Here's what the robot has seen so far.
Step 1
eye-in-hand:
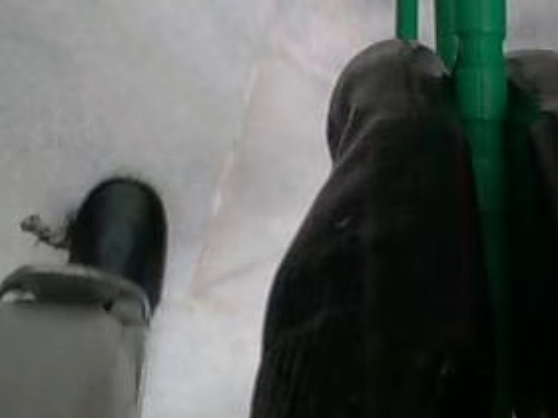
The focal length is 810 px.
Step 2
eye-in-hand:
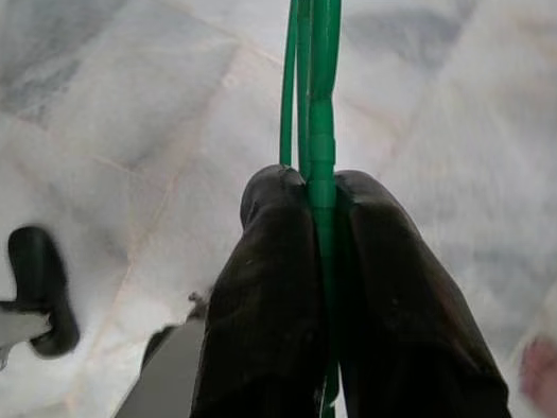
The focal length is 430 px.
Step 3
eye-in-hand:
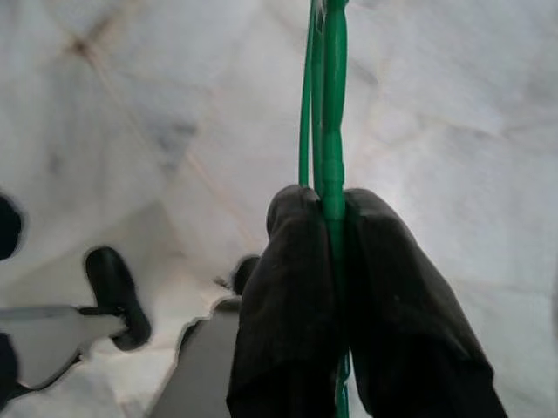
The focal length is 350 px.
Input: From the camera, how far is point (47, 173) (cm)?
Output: 60.1
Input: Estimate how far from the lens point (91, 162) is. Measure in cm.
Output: 60.5
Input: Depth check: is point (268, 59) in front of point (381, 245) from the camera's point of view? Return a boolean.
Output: False
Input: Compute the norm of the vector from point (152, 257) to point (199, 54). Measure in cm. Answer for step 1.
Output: 15.8
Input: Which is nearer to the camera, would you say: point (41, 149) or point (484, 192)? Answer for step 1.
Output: point (484, 192)
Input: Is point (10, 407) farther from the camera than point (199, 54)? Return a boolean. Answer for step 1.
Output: False
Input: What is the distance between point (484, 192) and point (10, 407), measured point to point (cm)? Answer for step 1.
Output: 18.0
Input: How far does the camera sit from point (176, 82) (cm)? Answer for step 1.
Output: 62.6
